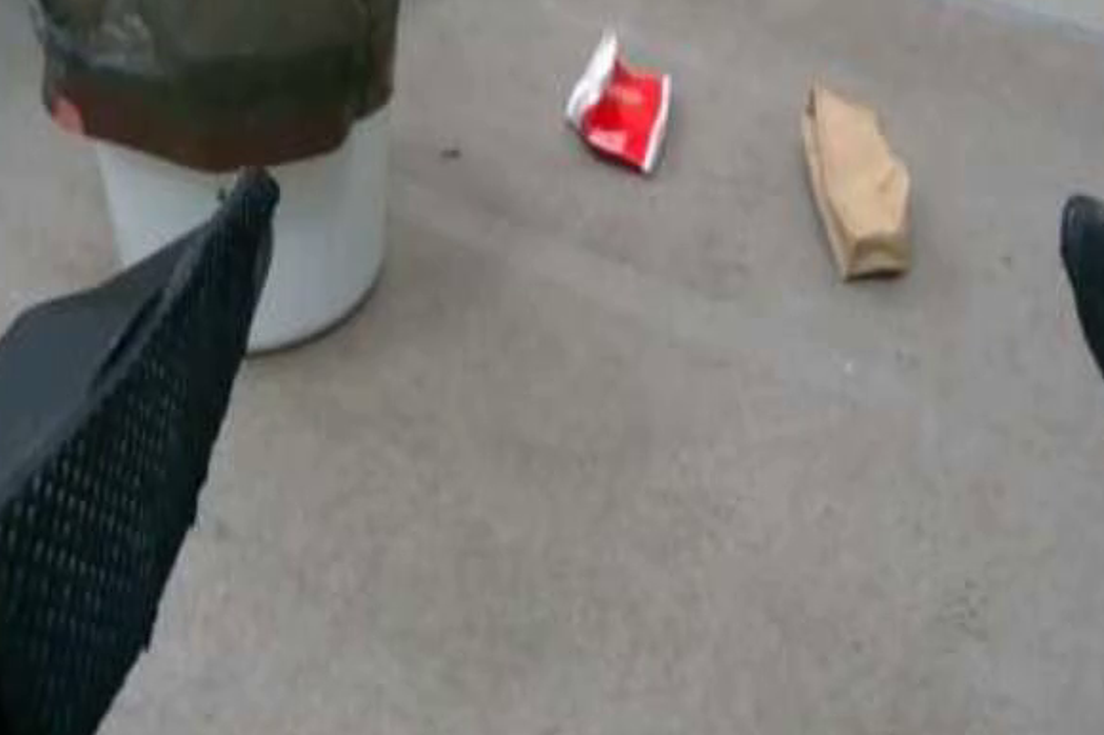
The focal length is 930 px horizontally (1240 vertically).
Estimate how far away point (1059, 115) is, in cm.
114.3
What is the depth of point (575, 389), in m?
0.701
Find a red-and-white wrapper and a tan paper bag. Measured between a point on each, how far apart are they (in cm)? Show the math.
Red-and-white wrapper: pixel (615, 101), depth ≈ 99.8 cm
Tan paper bag: pixel (857, 178), depth ≈ 87.3 cm
Offset across the image ≈ 23.5 cm
Depth offset = 99.8 - 87.3 = 12.5 cm
Total distance = √(offset across the image² + depth offset²) = √(23.5² + 12.5²) = 26.6 cm
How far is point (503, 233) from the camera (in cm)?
84.6
